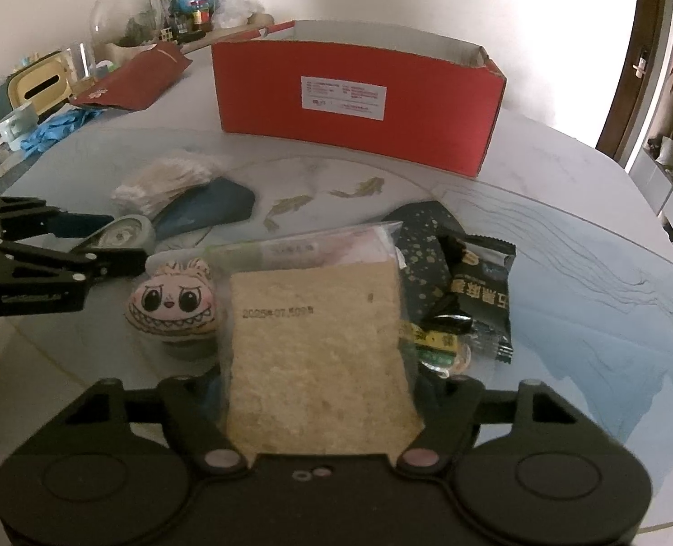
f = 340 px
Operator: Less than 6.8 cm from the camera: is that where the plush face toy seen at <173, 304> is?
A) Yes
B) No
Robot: B
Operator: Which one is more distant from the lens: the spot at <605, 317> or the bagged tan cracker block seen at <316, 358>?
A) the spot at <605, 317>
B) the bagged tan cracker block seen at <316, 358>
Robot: A
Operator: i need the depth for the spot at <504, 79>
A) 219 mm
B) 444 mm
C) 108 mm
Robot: A
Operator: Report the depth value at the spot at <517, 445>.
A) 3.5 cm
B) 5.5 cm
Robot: B
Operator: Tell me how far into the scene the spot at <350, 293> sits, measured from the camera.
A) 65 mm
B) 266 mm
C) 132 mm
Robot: C
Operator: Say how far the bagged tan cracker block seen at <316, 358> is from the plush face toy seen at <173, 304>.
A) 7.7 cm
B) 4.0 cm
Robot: A
